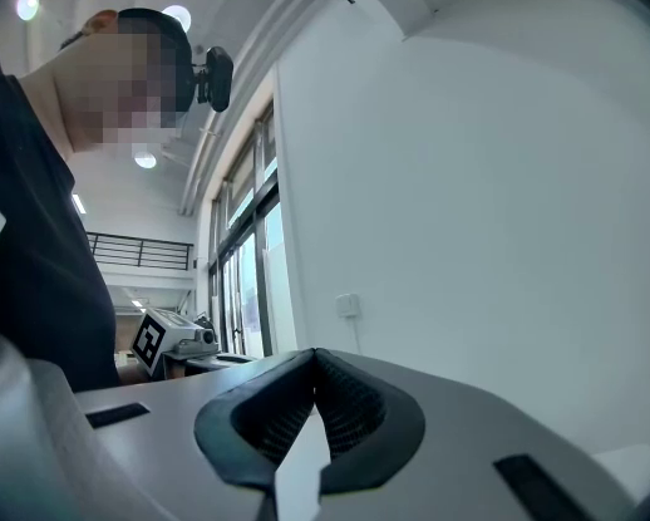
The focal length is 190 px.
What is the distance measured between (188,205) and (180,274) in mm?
2028

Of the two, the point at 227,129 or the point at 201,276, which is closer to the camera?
the point at 227,129

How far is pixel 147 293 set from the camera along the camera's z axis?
156.96 inches

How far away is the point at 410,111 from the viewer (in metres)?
0.615

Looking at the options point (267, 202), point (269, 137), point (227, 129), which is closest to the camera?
point (267, 202)

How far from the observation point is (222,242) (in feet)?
9.830

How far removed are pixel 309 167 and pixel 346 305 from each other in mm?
810

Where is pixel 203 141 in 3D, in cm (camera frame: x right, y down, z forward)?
(-243.5, -243.0, 306.6)

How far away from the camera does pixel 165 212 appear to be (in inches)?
171.85

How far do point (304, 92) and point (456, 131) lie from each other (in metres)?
1.309

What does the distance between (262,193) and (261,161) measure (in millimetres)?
829

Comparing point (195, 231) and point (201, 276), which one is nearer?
point (201, 276)

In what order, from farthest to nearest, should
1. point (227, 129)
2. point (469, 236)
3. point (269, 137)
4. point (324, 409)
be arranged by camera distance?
point (227, 129) → point (269, 137) → point (469, 236) → point (324, 409)

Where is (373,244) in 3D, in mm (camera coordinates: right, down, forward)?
(186, -63, 718)

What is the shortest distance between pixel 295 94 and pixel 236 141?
2.389 metres

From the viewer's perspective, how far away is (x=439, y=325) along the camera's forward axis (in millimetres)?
517

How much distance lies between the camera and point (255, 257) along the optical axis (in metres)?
2.044

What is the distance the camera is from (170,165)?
12.524ft

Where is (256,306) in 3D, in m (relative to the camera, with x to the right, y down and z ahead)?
(-0.779, 0.532, 2.056)

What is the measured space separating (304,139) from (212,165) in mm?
3625

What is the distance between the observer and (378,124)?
0.726m

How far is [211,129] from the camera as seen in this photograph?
2887 mm

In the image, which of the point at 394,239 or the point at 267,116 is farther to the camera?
the point at 267,116
